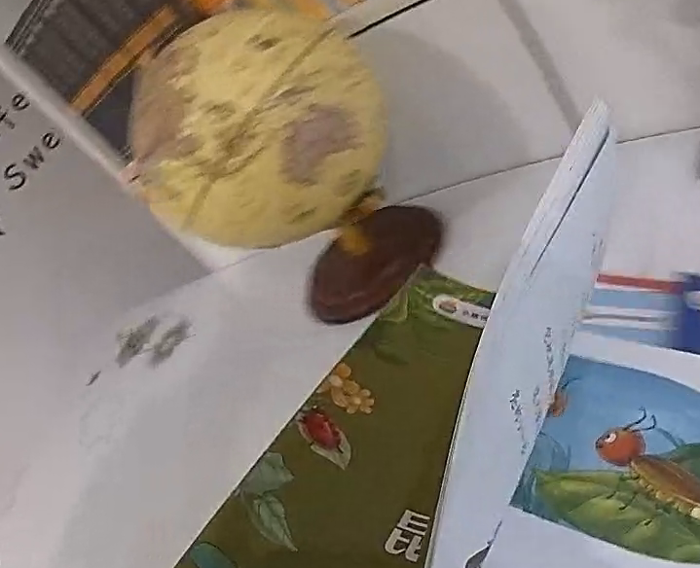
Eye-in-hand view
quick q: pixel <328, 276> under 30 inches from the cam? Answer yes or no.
Yes
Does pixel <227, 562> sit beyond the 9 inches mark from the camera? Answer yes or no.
No
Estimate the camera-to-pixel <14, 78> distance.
~24.2 inches
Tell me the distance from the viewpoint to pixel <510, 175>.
~20.1 inches
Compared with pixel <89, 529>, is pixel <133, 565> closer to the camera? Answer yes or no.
Yes
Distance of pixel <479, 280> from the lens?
~16.8 inches
